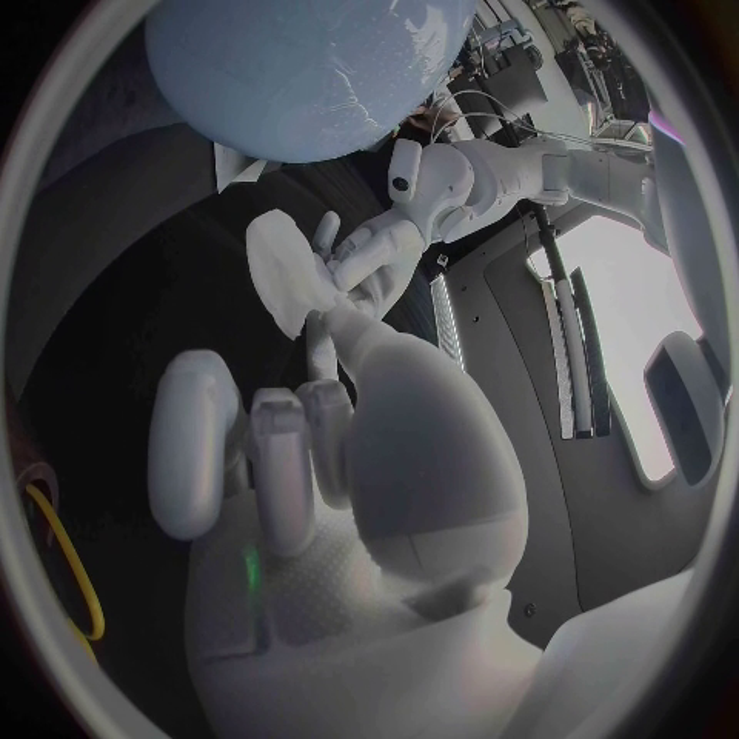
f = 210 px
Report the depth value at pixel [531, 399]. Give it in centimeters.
115.3 cm
